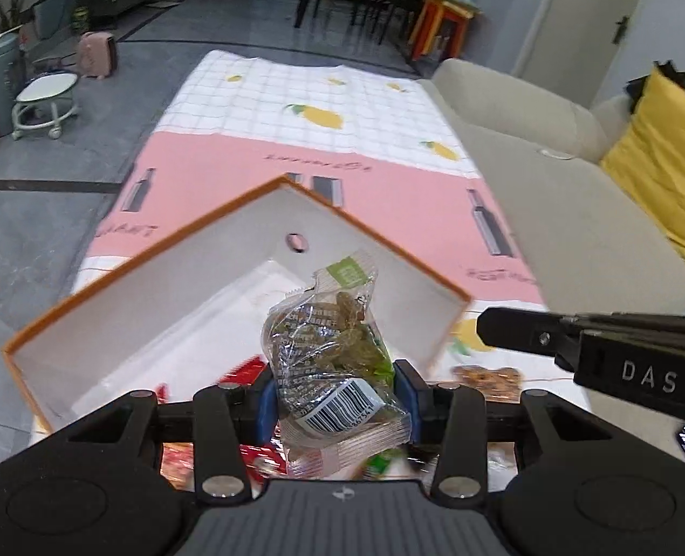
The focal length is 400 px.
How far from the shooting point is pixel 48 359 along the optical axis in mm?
232

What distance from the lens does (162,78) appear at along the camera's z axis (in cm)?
164.3

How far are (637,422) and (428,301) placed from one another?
1.252ft

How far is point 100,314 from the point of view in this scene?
26.4 centimetres

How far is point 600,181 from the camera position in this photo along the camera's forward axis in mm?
899

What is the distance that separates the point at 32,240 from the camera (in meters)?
0.86

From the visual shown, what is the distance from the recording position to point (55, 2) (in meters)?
1.65

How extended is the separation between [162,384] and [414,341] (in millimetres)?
240

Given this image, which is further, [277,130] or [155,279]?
[277,130]

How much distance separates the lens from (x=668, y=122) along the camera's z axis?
763 mm

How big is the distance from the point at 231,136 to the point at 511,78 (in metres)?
0.93

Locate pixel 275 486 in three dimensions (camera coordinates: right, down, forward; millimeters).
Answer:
(-11, 35, 61)

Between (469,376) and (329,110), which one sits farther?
(329,110)

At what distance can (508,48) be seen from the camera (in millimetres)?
2140

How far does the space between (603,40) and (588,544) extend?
319.4cm

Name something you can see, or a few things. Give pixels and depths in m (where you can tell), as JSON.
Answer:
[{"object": "beige sofa", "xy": [583, 215], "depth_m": 0.739}, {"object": "clear snack packet", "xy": [335, 355]}, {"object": "white stool", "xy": [44, 103], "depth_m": 1.067}, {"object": "open orange box", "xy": [244, 215], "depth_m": 0.362}, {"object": "yellow cushion", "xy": [680, 162], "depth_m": 0.750}]

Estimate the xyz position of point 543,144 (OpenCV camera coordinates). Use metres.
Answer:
(0.581, -0.387, 1.018)

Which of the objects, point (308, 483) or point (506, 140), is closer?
point (308, 483)
